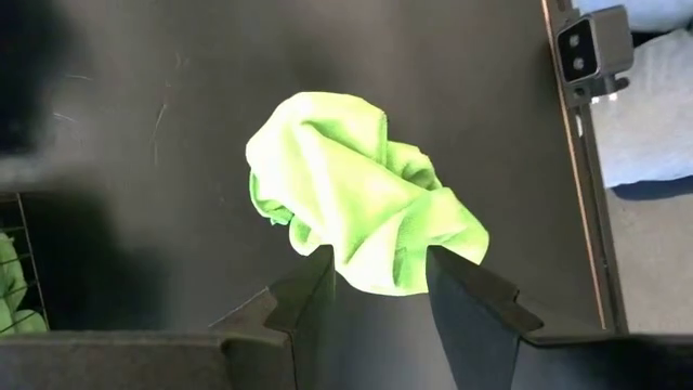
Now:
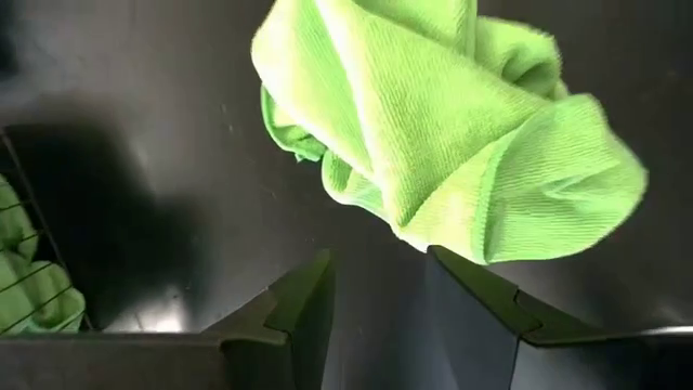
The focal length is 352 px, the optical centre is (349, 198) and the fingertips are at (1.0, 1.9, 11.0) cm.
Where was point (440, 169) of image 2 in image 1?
[367, 229]
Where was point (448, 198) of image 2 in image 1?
[371, 247]
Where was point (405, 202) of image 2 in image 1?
[346, 249]
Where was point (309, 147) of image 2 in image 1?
[281, 215]
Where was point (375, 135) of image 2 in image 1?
[328, 208]
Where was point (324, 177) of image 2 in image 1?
[291, 234]
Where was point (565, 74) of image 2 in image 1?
[440, 174]
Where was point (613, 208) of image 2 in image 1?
[472, 255]
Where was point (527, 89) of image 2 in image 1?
[415, 183]
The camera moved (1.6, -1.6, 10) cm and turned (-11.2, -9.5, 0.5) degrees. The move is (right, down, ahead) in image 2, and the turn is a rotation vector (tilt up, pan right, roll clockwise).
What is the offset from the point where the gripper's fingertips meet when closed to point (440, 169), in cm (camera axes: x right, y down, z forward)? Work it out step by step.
In image 1: (367, 229)
Lens distortion: small
Corrected for the turn = (367, 229) rotated by (11.2, 9.5, -0.5) degrees = (427, 159)
Parallax in x = 427 − 440 = -13 px
Pixels from centre = 427 − 349 = 78 px
Depth = (focal length × move right − pixels from centre × move ahead) / parallax = (352 × 1.6 − 78 × 10) / (-13) = (563.2 − 780) / (-13) = -216.8 / (-13) = 16.7 cm
Right of the camera = (x − centre x) × depth / focal length = (440 − 349) × 16.7 / 352 = 4.3 cm
Down from the camera = (y − centre y) × depth / focal length = (169 − 198) × 16.7 / 352 = -1.4 cm
From the fingertips = (right, down, depth) − fingertips = (4.3, -1.4, 16.7) − (1.0, 1.9, 11.0) = (3.3, -3.3, 5.7) cm
Between the fingers? no
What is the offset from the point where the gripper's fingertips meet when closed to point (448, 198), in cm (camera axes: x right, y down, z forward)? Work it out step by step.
In image 1: (371, 247)
Lens distortion: small, but there's too little parallax to triangulate reliably
Estimated depth ≈ 16.3 cm
Right of the camera = (x − centre x) × depth / focal length = (448 − 349) × 16.3 / 352 = 4.6 cm
Down from the camera = (y − centre y) × depth / focal length = (198 − 198) × 16.3 / 352 = 0.0 cm
From the fingertips = (right, down, depth) − fingertips = (4.6, 0.0, 16.3) − (1.0, 1.9, 11.0) = (3.6, -1.9, 5.3) cm
Between the fingers? no
